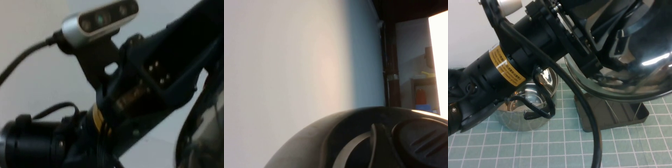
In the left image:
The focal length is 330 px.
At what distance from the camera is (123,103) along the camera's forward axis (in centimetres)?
27.6

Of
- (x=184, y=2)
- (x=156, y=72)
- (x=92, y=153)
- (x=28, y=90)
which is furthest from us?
(x=28, y=90)

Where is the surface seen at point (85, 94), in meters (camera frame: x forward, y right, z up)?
(1.267, -0.099, -0.041)

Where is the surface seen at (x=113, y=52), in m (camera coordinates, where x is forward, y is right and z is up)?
(0.282, 0.002, 0.027)

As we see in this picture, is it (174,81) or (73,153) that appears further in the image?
(73,153)

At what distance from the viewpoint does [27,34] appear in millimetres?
1127

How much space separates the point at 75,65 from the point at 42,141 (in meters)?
0.878

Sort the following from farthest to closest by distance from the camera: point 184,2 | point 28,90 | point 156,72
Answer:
point 28,90 > point 184,2 > point 156,72

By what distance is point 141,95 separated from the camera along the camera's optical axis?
10.48 inches

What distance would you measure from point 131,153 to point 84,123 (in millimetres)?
933

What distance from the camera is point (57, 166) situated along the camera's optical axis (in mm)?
365

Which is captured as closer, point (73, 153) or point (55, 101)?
point (73, 153)

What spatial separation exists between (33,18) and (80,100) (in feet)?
1.101

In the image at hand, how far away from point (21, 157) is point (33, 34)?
82.8 cm

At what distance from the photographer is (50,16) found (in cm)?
117.1

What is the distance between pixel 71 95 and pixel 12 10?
0.351m

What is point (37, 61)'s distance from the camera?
1.149m

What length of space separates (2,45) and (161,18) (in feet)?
1.683

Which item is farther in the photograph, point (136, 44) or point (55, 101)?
point (55, 101)

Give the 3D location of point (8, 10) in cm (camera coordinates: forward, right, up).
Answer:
(108.5, -32.8, 23.4)

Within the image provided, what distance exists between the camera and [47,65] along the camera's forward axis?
1.169 metres

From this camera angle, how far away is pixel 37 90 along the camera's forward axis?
1156 millimetres

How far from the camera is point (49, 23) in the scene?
116.9 cm
